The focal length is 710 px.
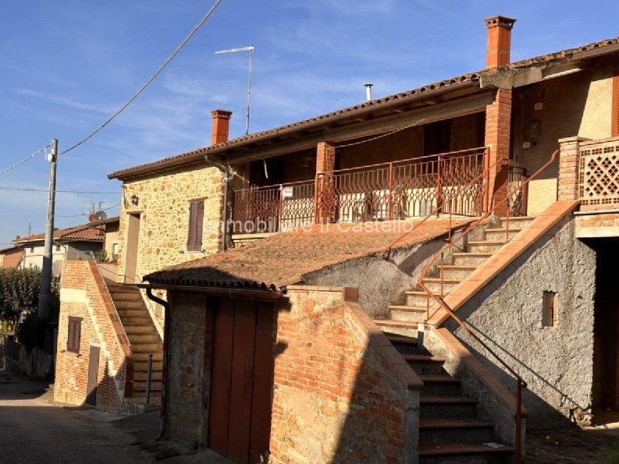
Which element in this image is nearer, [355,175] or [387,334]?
[387,334]

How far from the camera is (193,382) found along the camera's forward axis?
1115 cm

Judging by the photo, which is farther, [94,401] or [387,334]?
[94,401]

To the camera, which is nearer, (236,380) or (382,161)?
(236,380)

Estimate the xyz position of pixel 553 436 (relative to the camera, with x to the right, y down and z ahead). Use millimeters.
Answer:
(2985, 2506, 8660)

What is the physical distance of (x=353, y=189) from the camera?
14197 mm

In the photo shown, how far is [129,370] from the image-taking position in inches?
679

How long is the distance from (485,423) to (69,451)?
7.52 m

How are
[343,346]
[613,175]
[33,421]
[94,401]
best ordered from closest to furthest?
[343,346] < [613,175] < [33,421] < [94,401]

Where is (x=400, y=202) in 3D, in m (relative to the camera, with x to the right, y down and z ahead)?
(1.79, -0.58, 13.86)

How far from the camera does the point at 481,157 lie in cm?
1315

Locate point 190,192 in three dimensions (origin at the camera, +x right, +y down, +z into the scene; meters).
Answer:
(-3.18, -1.07, 18.93)

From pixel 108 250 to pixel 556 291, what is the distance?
2165 centimetres

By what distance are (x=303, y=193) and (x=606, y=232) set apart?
9121 mm

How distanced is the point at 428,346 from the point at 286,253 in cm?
363

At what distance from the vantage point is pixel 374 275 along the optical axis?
9.64 meters

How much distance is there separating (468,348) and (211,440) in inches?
175

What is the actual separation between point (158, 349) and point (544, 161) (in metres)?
11.3

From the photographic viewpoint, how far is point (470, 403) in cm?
763

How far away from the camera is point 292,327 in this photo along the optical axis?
855 cm

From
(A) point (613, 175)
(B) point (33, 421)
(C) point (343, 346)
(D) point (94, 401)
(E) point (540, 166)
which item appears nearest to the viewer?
(C) point (343, 346)

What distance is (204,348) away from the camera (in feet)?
35.7

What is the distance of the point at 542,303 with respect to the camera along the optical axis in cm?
931
